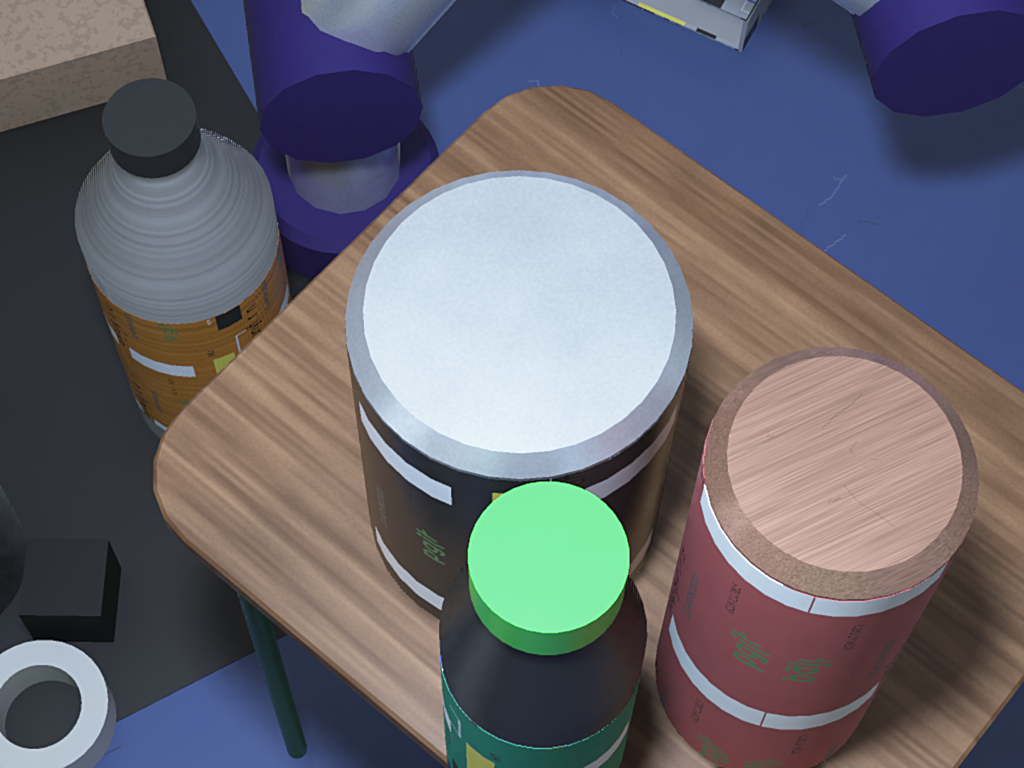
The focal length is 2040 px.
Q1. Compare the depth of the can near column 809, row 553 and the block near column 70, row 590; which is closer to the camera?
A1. The can

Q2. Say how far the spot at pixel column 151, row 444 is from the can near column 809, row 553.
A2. 47.7 cm

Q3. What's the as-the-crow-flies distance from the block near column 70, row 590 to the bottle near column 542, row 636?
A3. 41.7 cm

